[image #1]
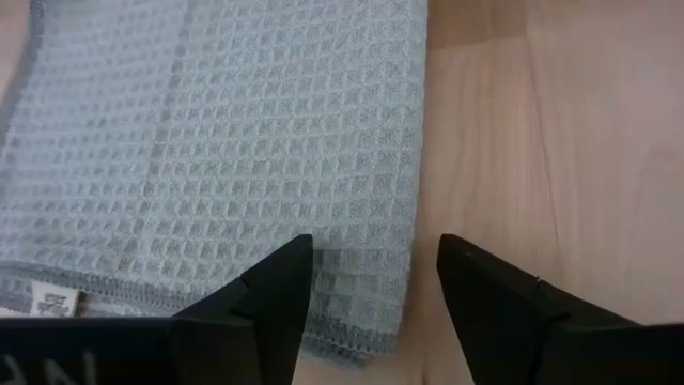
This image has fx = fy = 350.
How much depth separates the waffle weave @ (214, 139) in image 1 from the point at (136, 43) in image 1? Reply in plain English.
The distance from the camera to the point at (136, 43) in image 1 exceeds that to the waffle weave @ (214, 139) in image 1 by 24 millimetres.
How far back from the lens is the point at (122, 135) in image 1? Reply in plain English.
The point at (122, 135) in image 1 sits 145 millimetres from the camera.
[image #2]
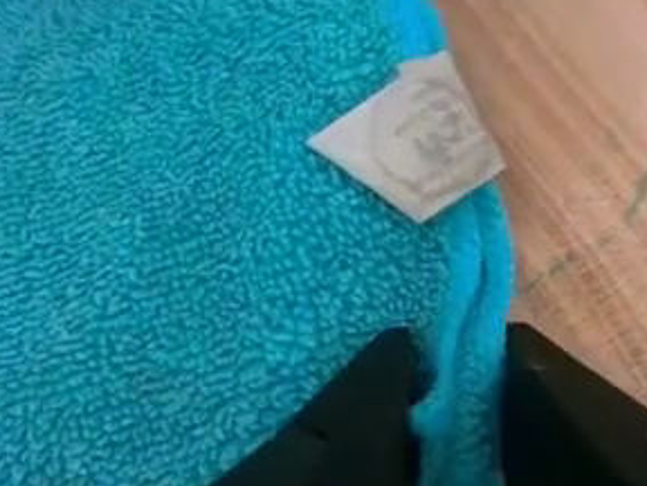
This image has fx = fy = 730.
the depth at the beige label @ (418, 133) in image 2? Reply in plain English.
The distance from the camera to the beige label @ (418, 133) in image 2 is 109 millimetres.
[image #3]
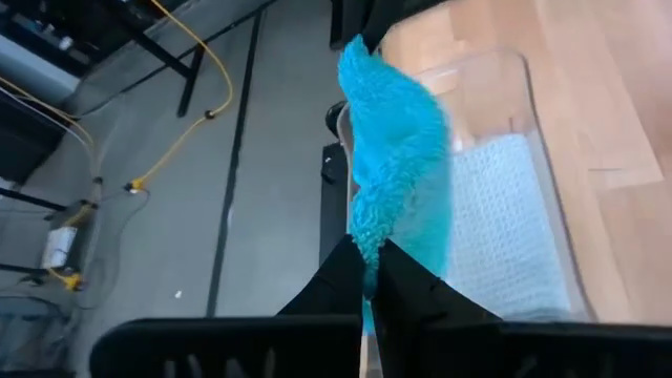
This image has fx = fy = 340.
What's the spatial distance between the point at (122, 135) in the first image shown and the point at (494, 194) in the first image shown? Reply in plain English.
The estimated distance from the point at (494, 194) in the first image shown to the point at (122, 135) in the first image shown is 147 millimetres.
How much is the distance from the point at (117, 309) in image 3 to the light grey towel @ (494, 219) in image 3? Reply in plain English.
Taking depth into account, the point at (117, 309) in image 3 and the light grey towel @ (494, 219) in image 3 are 2447 millimetres apart.
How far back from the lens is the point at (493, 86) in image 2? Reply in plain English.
The depth of the point at (493, 86) in image 2 is 121 millimetres.
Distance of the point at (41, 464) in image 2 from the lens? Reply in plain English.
The camera depth at the point at (41, 464) in image 2 is 107 millimetres.
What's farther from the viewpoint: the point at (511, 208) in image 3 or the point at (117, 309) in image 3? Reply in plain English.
Ranking the point at (511, 208) in image 3 and the point at (117, 309) in image 3 by depth, the farther comes out as the point at (117, 309) in image 3.
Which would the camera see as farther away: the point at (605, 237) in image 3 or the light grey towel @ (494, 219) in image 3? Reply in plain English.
As for the point at (605, 237) in image 3 and the light grey towel @ (494, 219) in image 3, the farther away is the light grey towel @ (494, 219) in image 3.
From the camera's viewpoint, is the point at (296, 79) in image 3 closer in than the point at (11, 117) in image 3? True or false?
true
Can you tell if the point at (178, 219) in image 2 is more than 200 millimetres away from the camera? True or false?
false
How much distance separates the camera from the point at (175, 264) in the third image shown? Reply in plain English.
Relative to the camera, the point at (175, 264) in the third image shown sits at a depth of 1969 millimetres.
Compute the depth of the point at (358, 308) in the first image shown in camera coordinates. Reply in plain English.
The point at (358, 308) in the first image shown has a depth from the camera of 101 millimetres.
